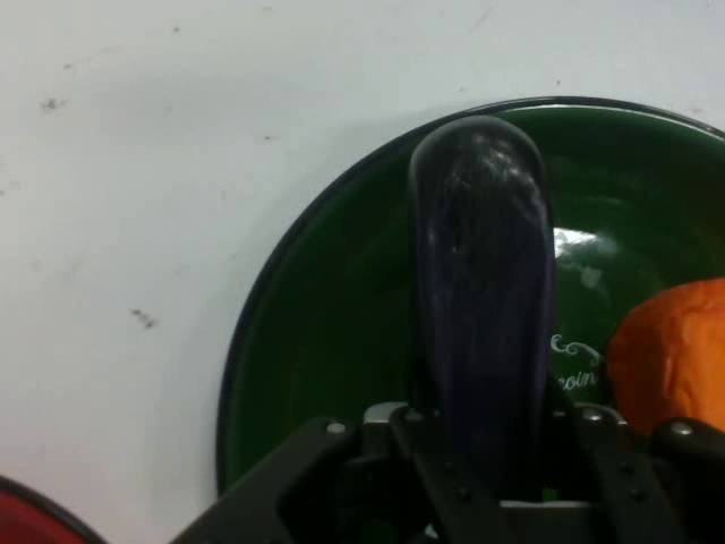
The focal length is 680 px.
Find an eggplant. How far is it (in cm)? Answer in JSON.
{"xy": [486, 307], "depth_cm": 15.4}
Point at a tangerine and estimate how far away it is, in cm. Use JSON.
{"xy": [673, 357], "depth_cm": 19.9}
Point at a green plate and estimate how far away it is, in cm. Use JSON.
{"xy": [327, 330], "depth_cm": 24.4}
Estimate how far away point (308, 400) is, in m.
0.238
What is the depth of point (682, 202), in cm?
24.5
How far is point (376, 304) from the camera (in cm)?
25.0
